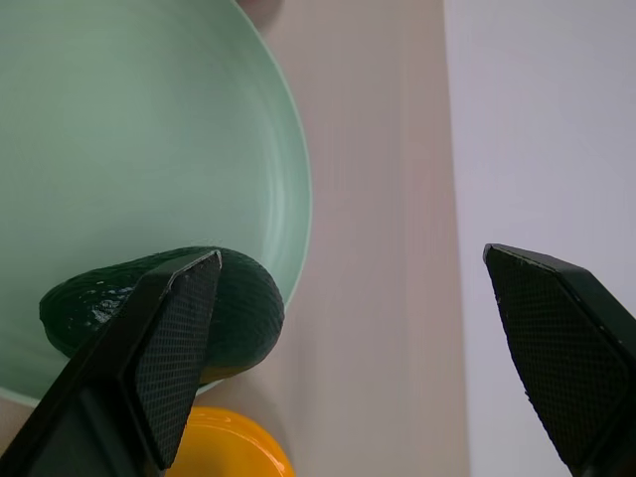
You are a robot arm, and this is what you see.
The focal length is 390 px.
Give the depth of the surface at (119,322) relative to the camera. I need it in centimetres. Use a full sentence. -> The distance between the lens and the surface at (119,322) is 6.5 centimetres.
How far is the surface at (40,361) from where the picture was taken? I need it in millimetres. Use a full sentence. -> Measured from the camera, the surface at (40,361) is 126 millimetres away.
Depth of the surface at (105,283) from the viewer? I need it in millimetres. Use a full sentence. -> From the lens, the surface at (105,283) is about 120 millimetres away.
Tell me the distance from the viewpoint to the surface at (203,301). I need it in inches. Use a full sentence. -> In this image, the depth of the surface at (203,301) is roughly 3.5 inches.
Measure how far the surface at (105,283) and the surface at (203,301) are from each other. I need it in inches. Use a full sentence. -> A straight line from the surface at (105,283) to the surface at (203,301) would be 2.0 inches long.
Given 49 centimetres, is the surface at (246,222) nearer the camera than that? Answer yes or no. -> yes
